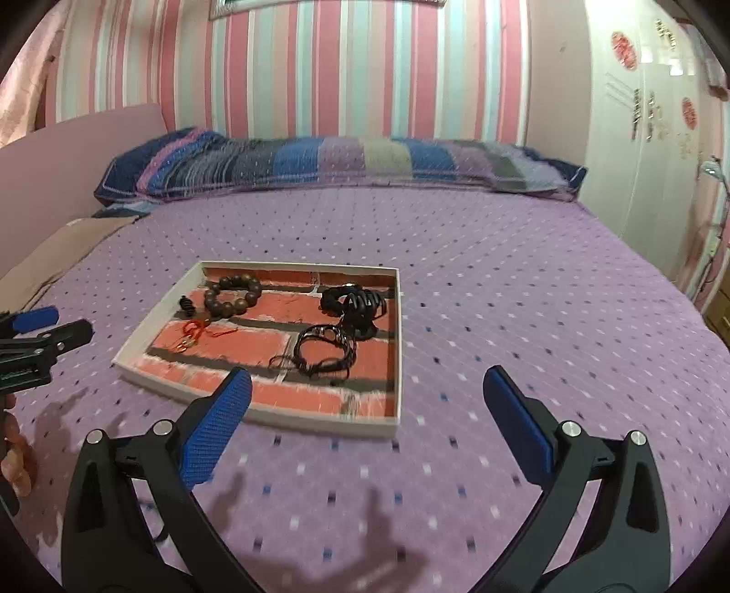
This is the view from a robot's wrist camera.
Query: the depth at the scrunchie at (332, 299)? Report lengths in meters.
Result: about 0.373 meters
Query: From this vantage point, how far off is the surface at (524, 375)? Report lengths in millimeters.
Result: about 283 millimeters
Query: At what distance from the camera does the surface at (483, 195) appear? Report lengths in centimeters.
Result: about 89.6 centimeters
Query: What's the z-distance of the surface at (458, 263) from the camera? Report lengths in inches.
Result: about 19.4 inches
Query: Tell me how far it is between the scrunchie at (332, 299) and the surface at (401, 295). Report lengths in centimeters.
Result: about 10.3 centimeters
